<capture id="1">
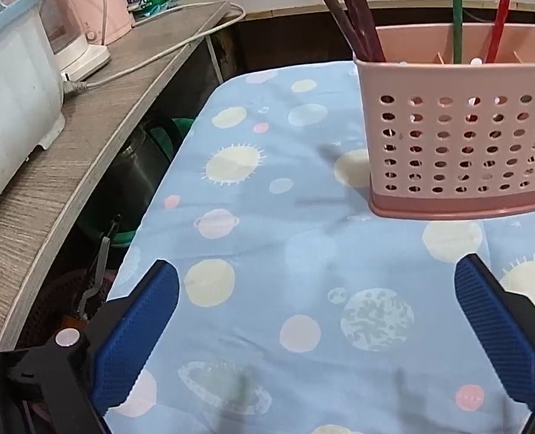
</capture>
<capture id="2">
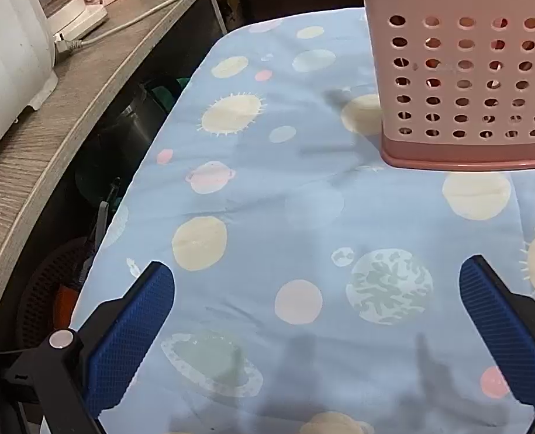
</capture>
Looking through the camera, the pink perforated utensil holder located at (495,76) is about 16 centimeters away.
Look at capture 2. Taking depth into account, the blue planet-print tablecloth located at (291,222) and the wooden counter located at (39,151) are 25 centimeters apart.
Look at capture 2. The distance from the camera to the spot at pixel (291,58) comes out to 37 centimeters.
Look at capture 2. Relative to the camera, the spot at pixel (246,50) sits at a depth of 42 centimeters.
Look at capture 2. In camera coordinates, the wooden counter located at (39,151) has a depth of 29 centimeters.
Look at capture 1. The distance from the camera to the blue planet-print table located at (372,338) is 24 centimeters.
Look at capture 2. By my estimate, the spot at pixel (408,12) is 15 centimeters from the camera.
